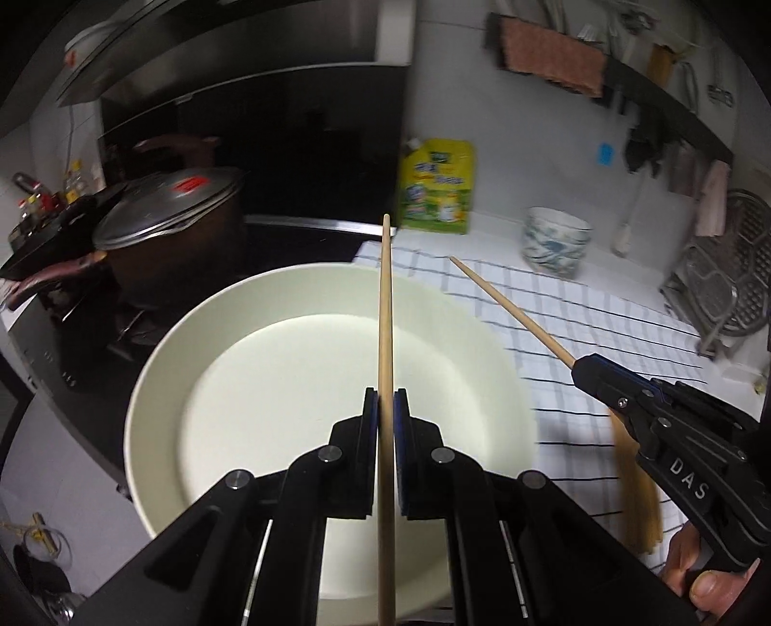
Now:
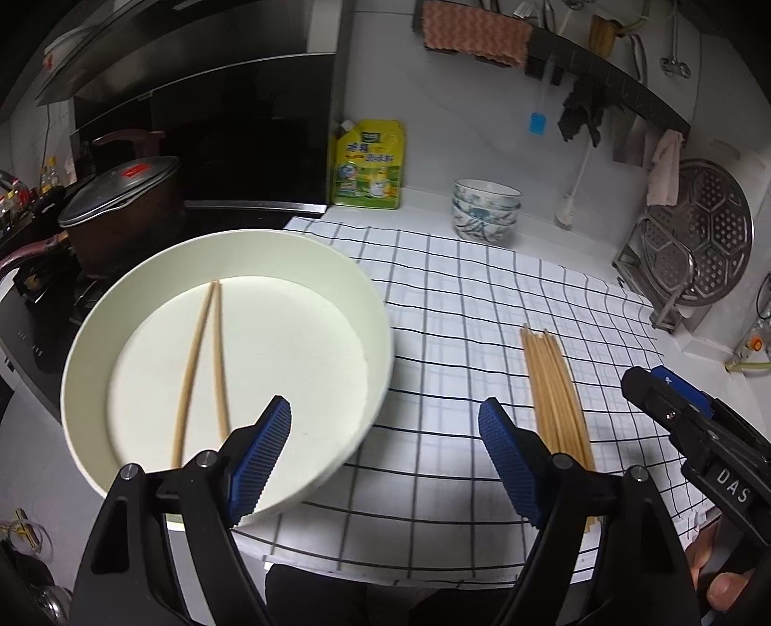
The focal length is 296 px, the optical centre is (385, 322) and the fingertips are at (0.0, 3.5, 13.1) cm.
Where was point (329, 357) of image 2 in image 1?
[445, 411]
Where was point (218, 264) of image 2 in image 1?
[299, 300]
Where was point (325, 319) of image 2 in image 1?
[432, 368]
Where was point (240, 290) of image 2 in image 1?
[329, 331]
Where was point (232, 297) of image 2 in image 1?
[319, 339]
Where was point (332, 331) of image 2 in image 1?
[442, 382]
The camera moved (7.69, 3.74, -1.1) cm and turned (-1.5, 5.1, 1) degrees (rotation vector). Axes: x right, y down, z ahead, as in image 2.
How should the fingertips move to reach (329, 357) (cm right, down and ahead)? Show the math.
Match in image 1: (445, 411)
Lens distortion: small
Corrected for the turn = (445, 411) rotated by (1.5, -5.1, -1) degrees = (419, 401)
Parallax in x = 419 - 329 = 90 px
Pixels from centre = 419 - 385 = 34 px
Depth = (focal length * move right - pixels from centre * move ahead) / parallax = (296 * 7.69 - 34 * (-1.1)) / 90 = (2276.24 - (-37.4)) / 90 = 2313.64 / 90 = 25.7 cm
Right of the camera = (x - centre x) * depth / focal length = (329 - 385) * 25.7 / 296 = -4.9 cm
Down from the camera = (y - centre y) * depth / focal length = (357 - 322) * 25.7 / 296 = 3.0 cm
From the fingertips = (right, down, depth) - fingertips = (-4.9, 3.0, 25.7) - (0.0, 3.5, 13.1) = (-4.9, -0.5, 12.6) cm
Between the fingers? no
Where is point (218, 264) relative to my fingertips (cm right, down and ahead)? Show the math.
Match in image 1: (299, 300)
Lens distortion: too large to triangulate
Depth: about 29.0 cm
Right of the camera: about -18.8 cm
Down from the camera: about -6.6 cm
From the fingertips = (right, down, depth) - fingertips = (-18.8, -6.6, 29.0) - (0.0, 3.5, 13.1) = (-18.8, -10.1, 15.9) cm
Between the fingers? no
